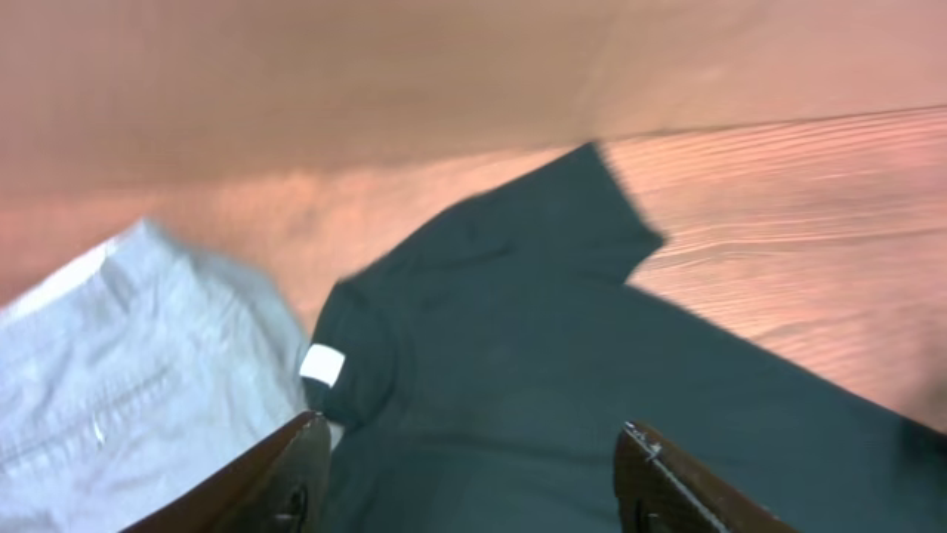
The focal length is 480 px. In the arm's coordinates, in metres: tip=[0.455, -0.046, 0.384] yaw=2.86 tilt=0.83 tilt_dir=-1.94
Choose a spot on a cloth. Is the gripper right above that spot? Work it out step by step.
Cloth: pixel (153, 341)
Going straight down, the gripper lands at: (432, 449)
Offset right in the image ≈ -0.226 m
Offset up in the image ≈ 0.077 m
Image right, in the arm's axes = (cos(yaw), sin(yaw)) = (cos(2.86), sin(2.86)) = (-0.961, 0.278)
Image up, in the arm's axes = (-sin(yaw), cos(yaw)) = (-0.278, -0.961)
Move = offset right × image right + offset up × image up = -0.226 × (-0.961, 0.278) + 0.077 × (-0.278, -0.961) = (0.196, -0.137) m
Goal = tip + move = (0.455, -0.046) + (0.196, -0.137) = (0.651, -0.183) m
Length of the move = √(0.196² + (-0.137)²) = 0.239 m
Lined up (within 0.02 m)? 0.239 ≥ 0.02, so no
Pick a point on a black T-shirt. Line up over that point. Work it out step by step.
Black T-shirt: pixel (511, 353)
Going straight down, the gripper lands at: (432, 449)
Offset right in the image ≈ 0.077 m
Offset up in the image ≈ 0.094 m
Image right, in the arm's axes = (cos(yaw), sin(yaw)) = (cos(2.86), sin(2.86)) = (-0.961, 0.278)
Image up, in the arm's axes = (-sin(yaw), cos(yaw)) = (-0.278, -0.961)
Move = offset right × image right + offset up × image up = 0.077 × (-0.961, 0.278) + 0.094 × (-0.278, -0.961) = (-0.100, -0.069) m
Goal = tip + move = (0.455, -0.046) + (-0.100, -0.069) = (0.355, -0.115) m
Length of the move = √((-0.100)² + (-0.069)²) = 0.121 m
Lined up before moving (within 0.02 m)? 0.121 ≥ 0.02, so no
